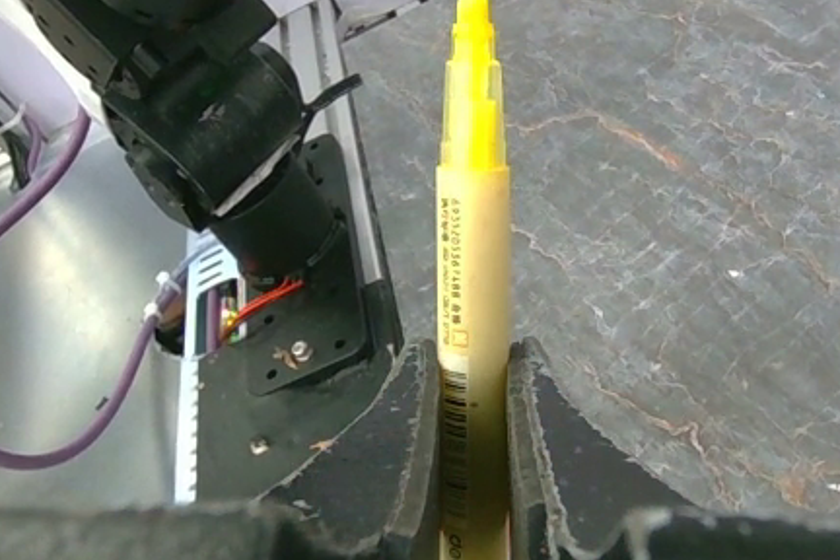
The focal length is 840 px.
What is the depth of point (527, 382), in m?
0.118
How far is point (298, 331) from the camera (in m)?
0.448
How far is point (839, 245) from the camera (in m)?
0.371
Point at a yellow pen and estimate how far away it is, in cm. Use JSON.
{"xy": [471, 177], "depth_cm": 12.1}
